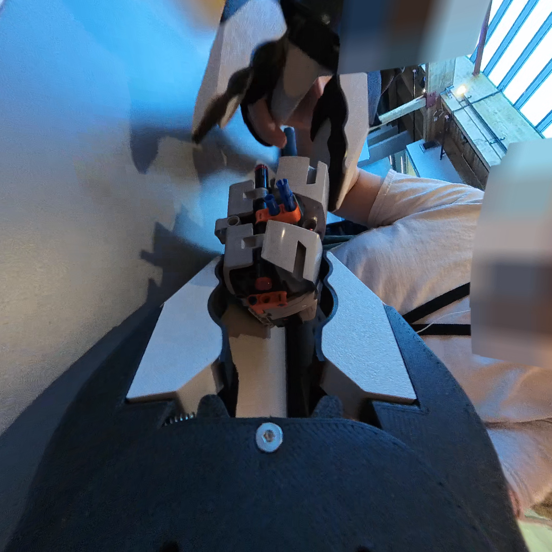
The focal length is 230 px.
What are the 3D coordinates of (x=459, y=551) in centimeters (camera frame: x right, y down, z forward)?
(2.9, 4.4, 3.7)

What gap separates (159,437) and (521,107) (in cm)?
702.8

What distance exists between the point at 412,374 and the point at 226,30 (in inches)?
7.04

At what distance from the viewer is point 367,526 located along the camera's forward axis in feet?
0.128

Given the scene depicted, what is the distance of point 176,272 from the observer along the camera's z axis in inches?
5.15

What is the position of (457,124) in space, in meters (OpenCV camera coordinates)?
(3.779, -3.167, 4.828)

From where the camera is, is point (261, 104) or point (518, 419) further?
point (518, 419)

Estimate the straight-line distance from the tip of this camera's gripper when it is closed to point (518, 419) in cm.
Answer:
34.3

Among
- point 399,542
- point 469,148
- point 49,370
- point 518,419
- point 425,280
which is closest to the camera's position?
point 399,542

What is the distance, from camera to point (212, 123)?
121mm

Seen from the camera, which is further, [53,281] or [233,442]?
[53,281]

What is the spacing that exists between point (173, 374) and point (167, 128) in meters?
0.156

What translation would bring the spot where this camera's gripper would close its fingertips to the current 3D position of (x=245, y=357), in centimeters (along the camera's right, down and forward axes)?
(-2.2, 7.4, 1.6)

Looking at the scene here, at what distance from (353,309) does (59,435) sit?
9.2cm

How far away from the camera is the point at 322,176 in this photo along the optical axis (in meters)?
0.126

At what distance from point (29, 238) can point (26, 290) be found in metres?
0.018

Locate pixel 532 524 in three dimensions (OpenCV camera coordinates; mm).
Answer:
(2852, 2763, 2571)

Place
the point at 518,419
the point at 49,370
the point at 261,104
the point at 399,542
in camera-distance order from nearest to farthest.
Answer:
the point at 399,542, the point at 49,370, the point at 261,104, the point at 518,419

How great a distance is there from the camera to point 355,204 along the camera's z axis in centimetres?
45.7

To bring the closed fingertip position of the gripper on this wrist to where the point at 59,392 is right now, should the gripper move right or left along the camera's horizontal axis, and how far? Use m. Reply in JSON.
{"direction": "left", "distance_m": 0.070}

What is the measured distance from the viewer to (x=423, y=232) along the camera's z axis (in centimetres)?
38.1

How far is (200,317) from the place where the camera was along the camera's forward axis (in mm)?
87

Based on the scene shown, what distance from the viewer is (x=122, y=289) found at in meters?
0.101

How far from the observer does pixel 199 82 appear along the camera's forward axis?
0.202 m

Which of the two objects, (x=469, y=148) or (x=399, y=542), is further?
(x=469, y=148)

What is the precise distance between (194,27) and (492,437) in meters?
0.529

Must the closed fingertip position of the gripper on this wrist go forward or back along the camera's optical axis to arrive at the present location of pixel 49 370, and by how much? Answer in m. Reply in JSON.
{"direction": "back", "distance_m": 0.078}
